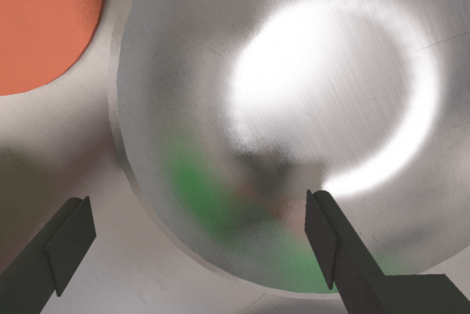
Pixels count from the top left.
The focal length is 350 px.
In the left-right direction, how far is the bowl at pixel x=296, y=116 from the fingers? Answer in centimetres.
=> 4.0 cm to the right.
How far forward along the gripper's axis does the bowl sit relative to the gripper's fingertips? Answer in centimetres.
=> 2.6 cm.
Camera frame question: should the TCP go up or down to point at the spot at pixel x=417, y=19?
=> Up.
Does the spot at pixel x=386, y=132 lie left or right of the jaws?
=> Right.
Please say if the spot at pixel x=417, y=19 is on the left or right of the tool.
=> Right.
